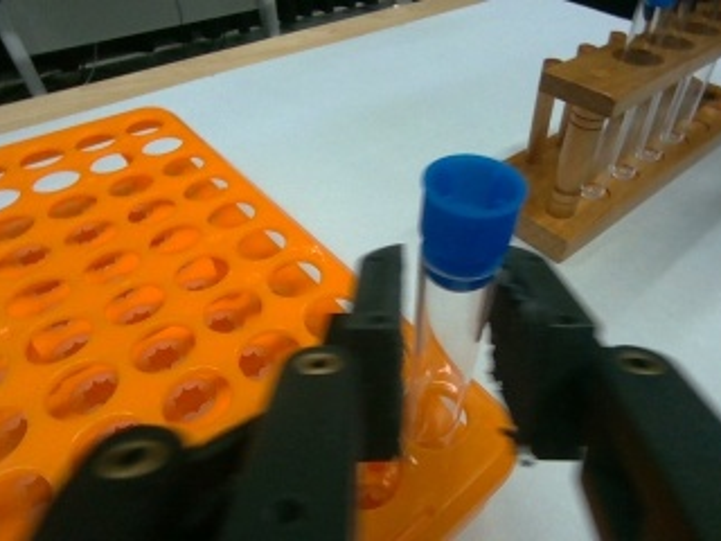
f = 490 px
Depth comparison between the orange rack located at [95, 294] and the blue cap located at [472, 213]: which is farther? The orange rack.
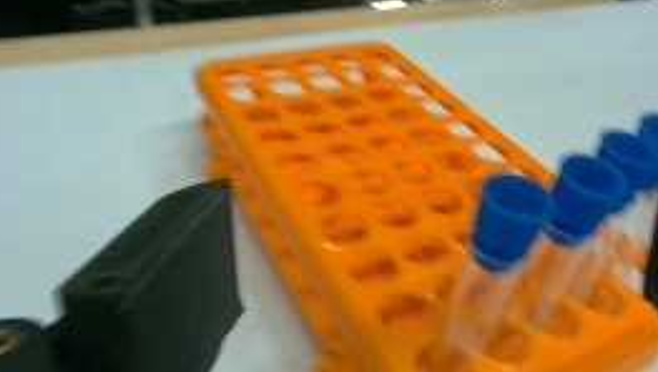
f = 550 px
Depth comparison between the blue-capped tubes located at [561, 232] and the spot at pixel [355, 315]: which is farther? The spot at pixel [355, 315].
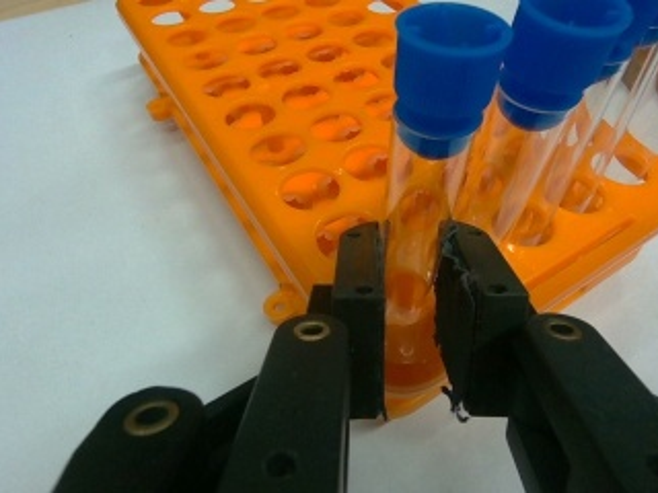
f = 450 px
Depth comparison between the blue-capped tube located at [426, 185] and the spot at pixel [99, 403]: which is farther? The spot at pixel [99, 403].
